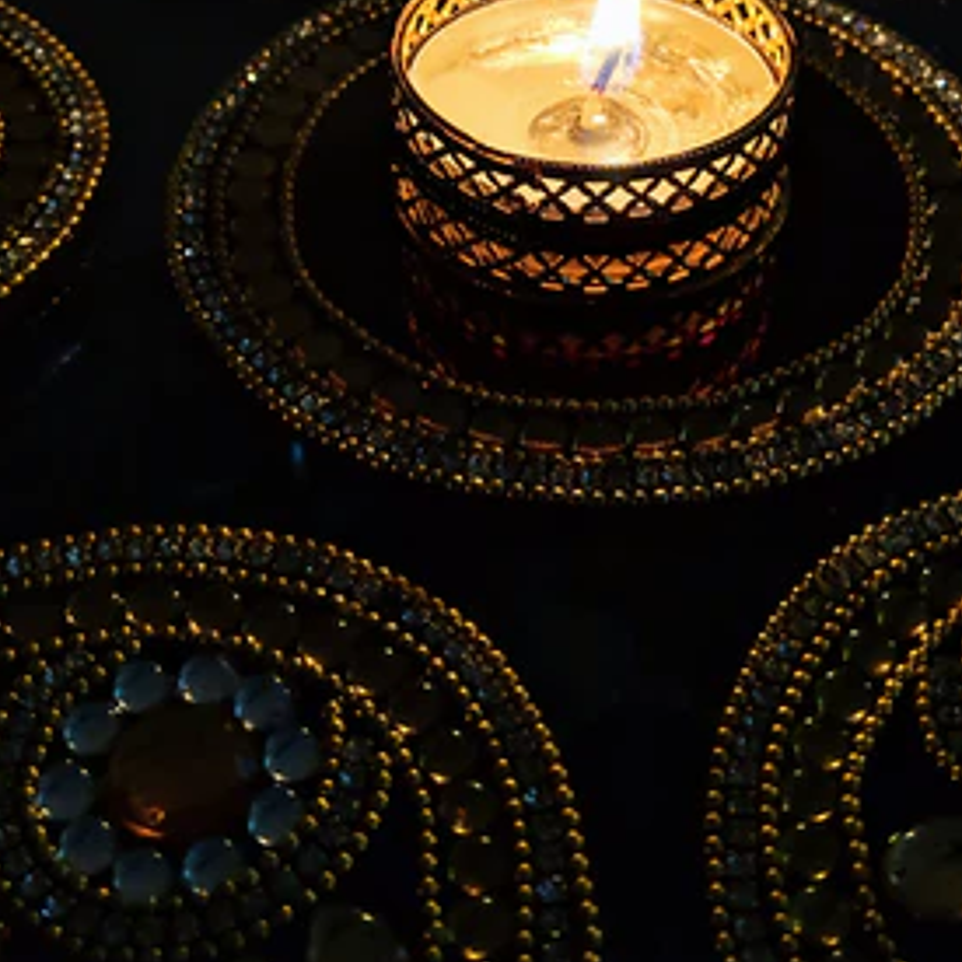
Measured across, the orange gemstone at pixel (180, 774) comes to 1.4 centimeters.
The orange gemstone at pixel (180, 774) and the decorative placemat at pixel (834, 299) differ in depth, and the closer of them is the orange gemstone.
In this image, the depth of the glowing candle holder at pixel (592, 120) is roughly 28.5 centimeters.
